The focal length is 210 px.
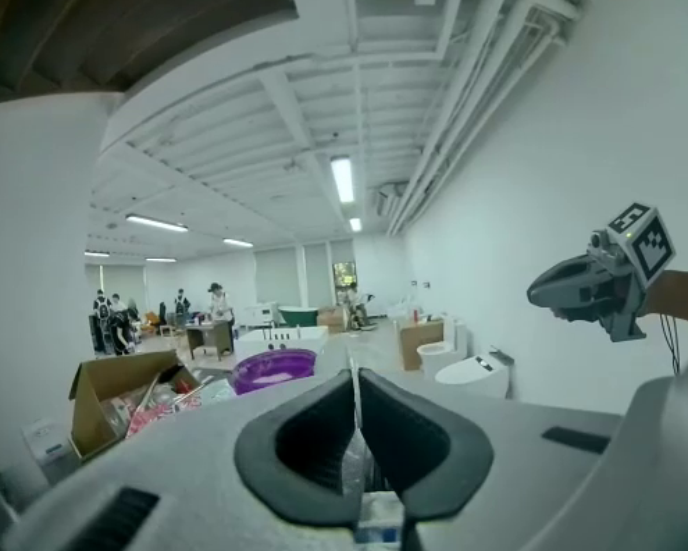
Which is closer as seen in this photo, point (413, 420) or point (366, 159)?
point (413, 420)

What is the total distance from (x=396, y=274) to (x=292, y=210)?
9.716ft

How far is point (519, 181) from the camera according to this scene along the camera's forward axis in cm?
122.3

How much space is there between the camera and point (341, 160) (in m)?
1.845

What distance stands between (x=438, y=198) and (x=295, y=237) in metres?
3.444

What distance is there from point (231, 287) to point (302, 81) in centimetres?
519.5

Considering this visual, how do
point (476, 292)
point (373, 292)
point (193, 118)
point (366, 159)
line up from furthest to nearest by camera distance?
point (373, 292) > point (366, 159) > point (476, 292) > point (193, 118)

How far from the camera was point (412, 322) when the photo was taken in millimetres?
2998

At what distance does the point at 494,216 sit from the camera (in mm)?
1642

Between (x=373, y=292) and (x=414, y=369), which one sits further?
(x=373, y=292)

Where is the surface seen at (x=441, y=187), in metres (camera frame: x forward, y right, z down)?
(2.751, 1.421, -1.286)

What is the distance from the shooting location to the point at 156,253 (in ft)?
13.279

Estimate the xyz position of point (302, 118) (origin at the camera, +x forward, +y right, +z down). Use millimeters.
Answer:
(1551, -372, -1361)

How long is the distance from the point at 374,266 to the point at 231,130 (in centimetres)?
426.9

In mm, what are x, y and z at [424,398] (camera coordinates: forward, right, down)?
(71, 30, 47)

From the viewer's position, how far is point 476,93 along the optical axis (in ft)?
3.224

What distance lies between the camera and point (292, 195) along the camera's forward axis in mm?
3326

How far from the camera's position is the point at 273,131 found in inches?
68.37

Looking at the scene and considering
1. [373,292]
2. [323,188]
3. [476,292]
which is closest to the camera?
[476,292]

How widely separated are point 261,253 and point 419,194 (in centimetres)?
423.4

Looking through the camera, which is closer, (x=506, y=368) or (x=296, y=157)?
(x=506, y=368)

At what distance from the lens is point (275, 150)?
2.068m

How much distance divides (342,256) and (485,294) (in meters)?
3.780
